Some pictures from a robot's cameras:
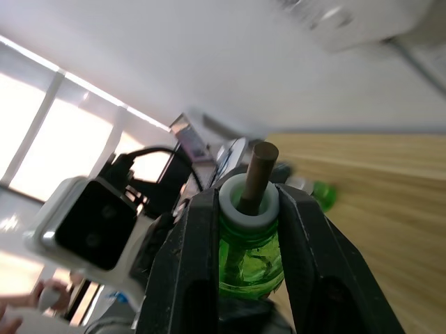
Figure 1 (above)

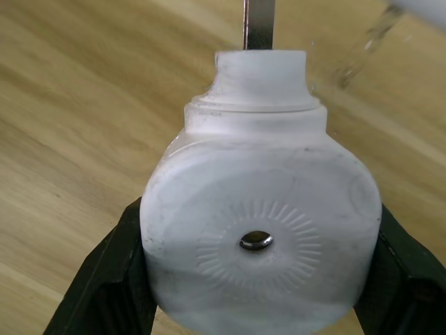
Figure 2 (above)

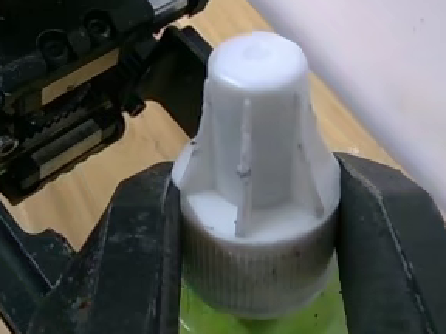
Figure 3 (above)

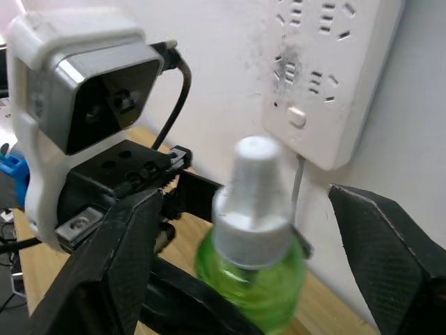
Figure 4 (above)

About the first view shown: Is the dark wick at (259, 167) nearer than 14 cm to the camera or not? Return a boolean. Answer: true
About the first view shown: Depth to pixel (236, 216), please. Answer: Looks like 8.5 cm.
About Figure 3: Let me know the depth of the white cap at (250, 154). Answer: Looks like 7.9 cm.
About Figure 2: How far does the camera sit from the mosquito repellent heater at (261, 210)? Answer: 6.3 cm from the camera.
